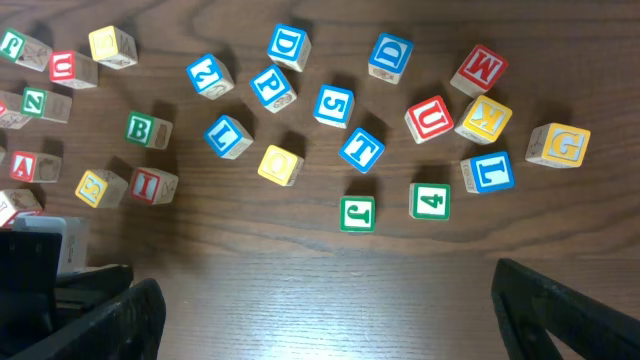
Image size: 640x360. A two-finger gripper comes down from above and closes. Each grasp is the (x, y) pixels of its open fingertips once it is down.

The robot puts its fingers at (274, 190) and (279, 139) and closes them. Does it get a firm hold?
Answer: Yes

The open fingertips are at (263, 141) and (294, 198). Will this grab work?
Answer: Yes

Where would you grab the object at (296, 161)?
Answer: [[261, 155], [308, 177]]

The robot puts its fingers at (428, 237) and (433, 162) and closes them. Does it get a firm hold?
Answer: Yes

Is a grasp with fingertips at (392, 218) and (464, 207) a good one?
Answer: Yes

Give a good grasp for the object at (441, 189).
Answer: [[397, 199], [456, 200]]

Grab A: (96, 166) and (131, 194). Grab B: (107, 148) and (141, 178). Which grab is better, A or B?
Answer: A

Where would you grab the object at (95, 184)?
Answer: [[102, 210], [115, 164]]

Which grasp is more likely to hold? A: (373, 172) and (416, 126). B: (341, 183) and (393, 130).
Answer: B

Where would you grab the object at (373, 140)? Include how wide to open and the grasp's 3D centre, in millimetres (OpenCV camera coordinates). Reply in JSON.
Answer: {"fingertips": [[342, 173], [383, 133]], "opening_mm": 54, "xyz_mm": [43, -24, 308]}

